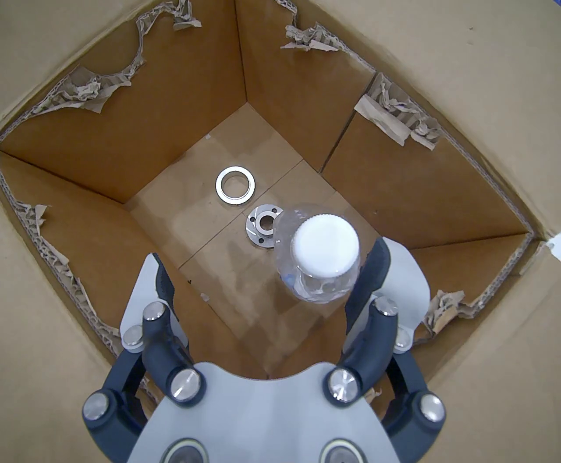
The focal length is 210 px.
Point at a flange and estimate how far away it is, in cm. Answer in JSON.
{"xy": [260, 225], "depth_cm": 27.6}
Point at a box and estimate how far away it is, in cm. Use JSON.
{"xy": [130, 109], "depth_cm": 18.4}
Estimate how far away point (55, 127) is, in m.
0.150
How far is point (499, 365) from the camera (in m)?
0.108
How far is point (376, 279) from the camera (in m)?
0.086
